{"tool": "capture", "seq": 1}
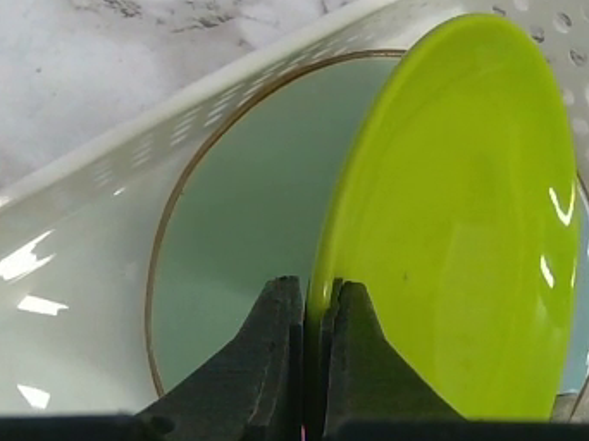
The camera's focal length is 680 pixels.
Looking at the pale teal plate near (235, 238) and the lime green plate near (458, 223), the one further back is the pale teal plate.
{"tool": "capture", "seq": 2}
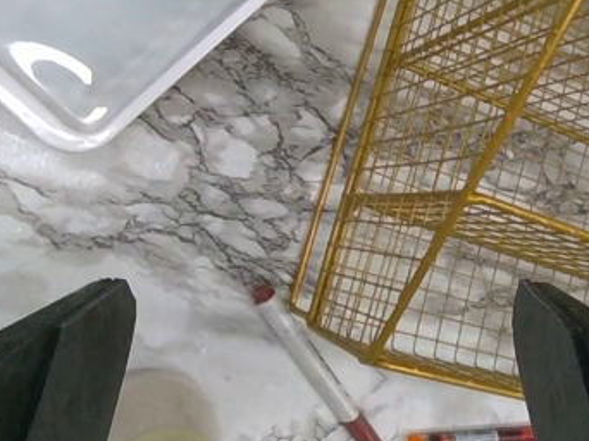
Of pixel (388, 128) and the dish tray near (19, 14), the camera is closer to the dish tray near (19, 14).
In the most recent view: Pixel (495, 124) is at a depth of 0.410 metres.
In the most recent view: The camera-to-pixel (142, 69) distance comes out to 0.350 metres.
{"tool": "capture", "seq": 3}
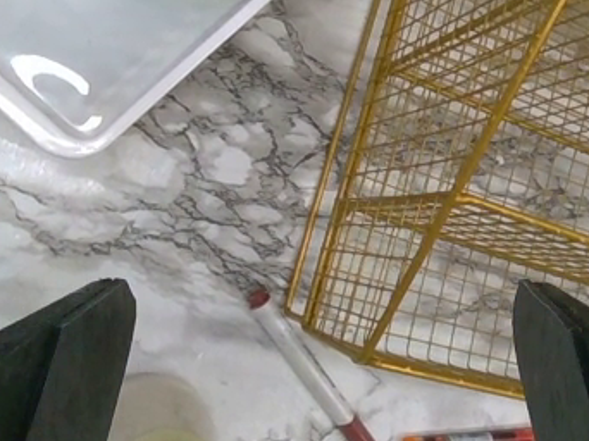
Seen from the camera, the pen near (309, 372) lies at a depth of 0.382 metres.
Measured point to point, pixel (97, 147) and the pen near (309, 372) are 0.179 metres apart.
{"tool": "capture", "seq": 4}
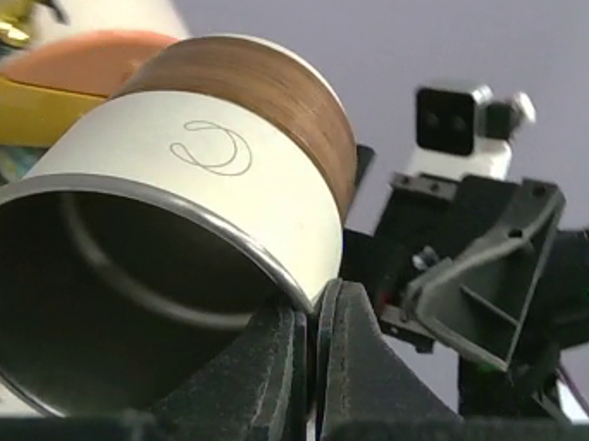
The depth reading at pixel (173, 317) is 0.178 metres.
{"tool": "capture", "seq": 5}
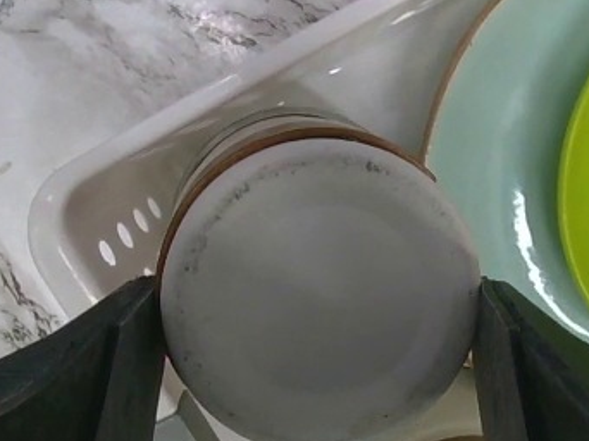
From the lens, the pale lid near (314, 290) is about 0.128 metres away.
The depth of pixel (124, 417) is 0.116 metres.
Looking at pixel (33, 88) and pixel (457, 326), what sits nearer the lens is pixel (457, 326).
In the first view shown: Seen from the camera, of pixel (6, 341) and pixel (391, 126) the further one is pixel (6, 341).
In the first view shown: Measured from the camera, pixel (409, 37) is 0.295 metres away.
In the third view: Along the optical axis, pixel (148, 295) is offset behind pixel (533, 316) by 0.235 metres.
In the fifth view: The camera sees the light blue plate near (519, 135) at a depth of 0.214 metres.
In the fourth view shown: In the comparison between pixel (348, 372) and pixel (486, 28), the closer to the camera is pixel (348, 372).
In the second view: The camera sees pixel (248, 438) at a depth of 0.376 metres.
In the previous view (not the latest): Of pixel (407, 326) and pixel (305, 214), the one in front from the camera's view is pixel (305, 214).
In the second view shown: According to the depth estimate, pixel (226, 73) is 0.365 metres from the camera.
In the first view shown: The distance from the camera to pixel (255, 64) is 0.196 metres.
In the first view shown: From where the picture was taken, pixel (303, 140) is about 0.262 metres away.
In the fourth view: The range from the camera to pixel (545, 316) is 0.410 metres.
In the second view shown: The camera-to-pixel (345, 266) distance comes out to 0.384 metres.
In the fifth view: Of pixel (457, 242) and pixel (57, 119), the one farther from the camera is pixel (57, 119).
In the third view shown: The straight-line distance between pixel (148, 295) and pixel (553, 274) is 0.255 metres.
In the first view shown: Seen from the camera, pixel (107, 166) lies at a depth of 0.213 metres.
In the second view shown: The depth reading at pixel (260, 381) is 0.376 metres.
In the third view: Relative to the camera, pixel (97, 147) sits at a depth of 0.275 metres.
